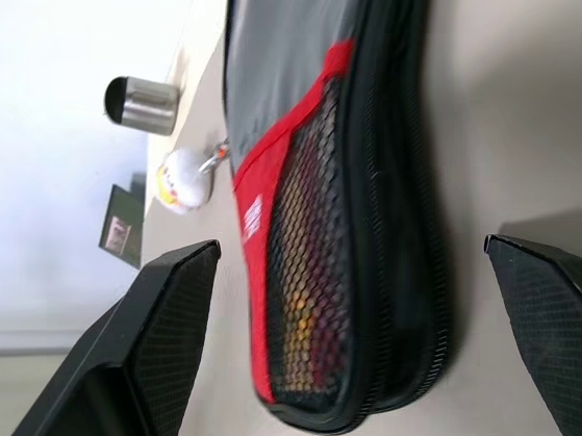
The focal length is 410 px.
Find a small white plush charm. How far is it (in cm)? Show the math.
Location: (184, 177)
Opposite edges: (164, 161), (212, 181)
Size in pixels = sqrt((212 - 164)^2 + (181 - 161)^2) = 52 px
Actual size ≈ 4.2 cm
Depth = focal length * actual size / size in pixels = 410 * 4.2 / 52 = 33.1 cm
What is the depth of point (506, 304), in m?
0.092
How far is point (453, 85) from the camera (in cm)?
12.2
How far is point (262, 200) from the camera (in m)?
0.162
